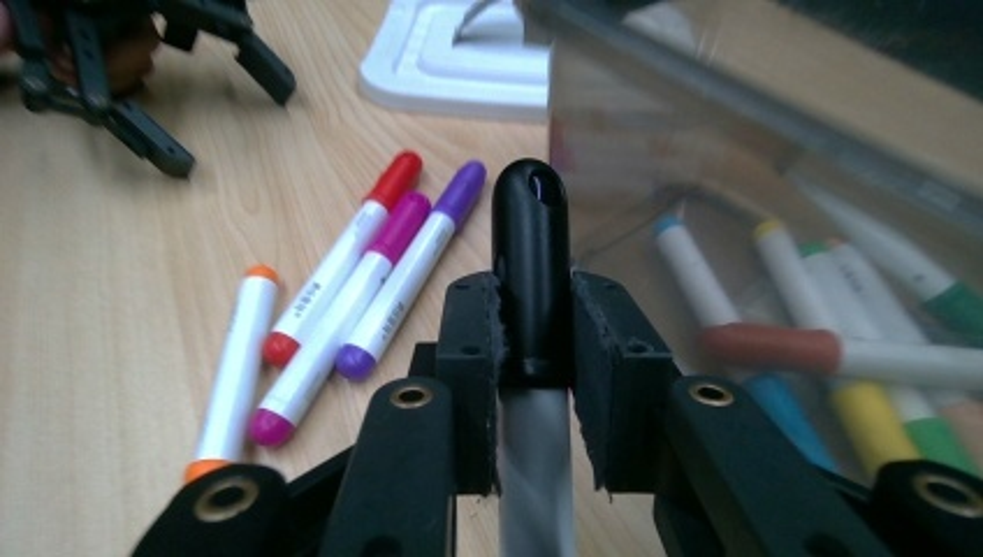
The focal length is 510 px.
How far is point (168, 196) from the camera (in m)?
0.27
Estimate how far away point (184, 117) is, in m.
0.32
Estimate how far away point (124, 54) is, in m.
0.28
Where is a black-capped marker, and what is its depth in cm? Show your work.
Location: (532, 254)
Opposite edges: (495, 274), (569, 271)
Span in pixels = √((569 − 495)² + (274 − 271)²) = 74 px
True span ≈ 1.6 cm
Depth = focal length × true span / span in pixels = 510 × 1.6 / 74 = 11.0 cm
